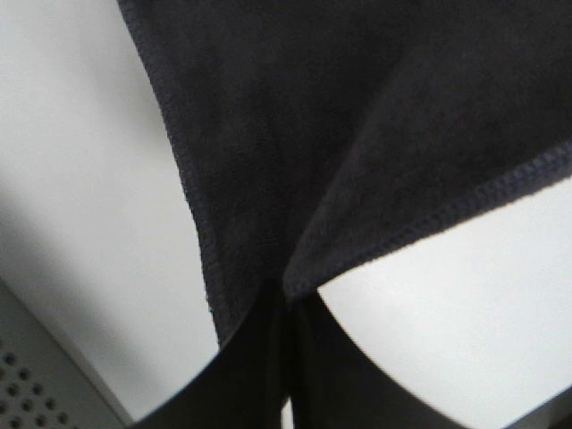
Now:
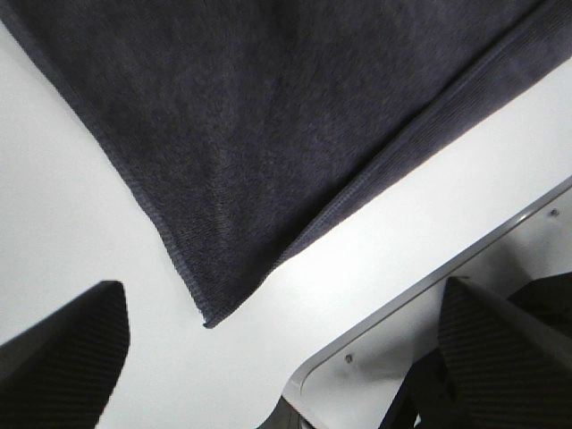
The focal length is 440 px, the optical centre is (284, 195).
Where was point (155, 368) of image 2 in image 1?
out of view
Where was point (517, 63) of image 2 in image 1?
out of view
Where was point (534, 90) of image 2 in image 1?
out of view
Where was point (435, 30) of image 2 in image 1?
out of view
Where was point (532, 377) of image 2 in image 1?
on the gripper
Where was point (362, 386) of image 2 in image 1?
out of view
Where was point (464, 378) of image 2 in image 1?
on the gripper
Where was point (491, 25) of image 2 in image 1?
out of view
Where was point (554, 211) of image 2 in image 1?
out of view
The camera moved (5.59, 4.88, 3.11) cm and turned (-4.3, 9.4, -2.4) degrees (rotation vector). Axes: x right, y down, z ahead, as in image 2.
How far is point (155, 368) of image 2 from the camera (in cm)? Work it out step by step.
Match in image 1: out of view, so can't triangulate
Depth ≈ 27.1 cm
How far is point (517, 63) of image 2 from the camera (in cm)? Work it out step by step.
Match in image 1: out of view, so can't triangulate
Depth ≈ 22.2 cm
